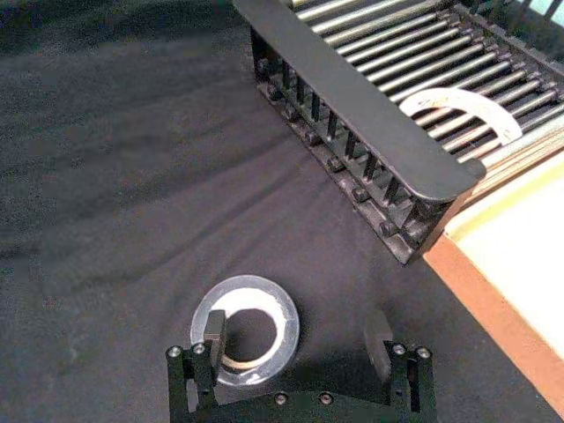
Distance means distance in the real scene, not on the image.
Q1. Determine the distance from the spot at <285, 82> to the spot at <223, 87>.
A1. 7.1 centimeters.

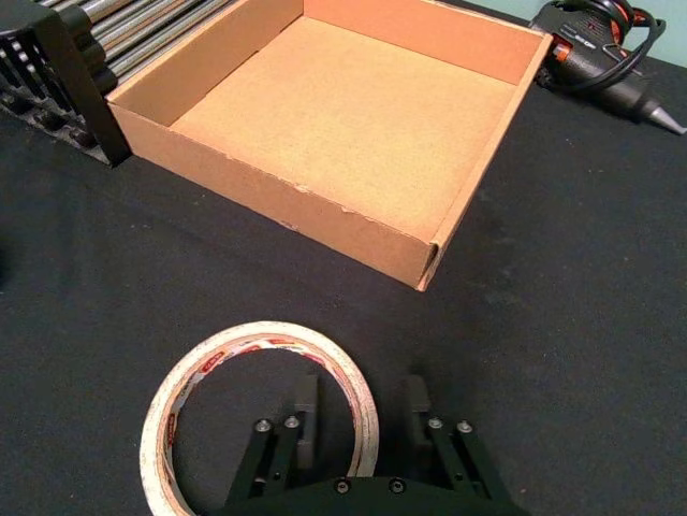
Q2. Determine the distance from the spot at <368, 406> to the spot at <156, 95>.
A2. 21.7 centimeters.

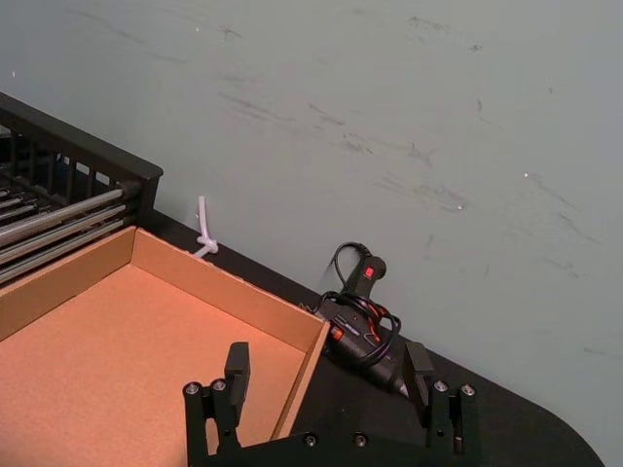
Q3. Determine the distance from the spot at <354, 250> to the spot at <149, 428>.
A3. 24.9 centimeters.

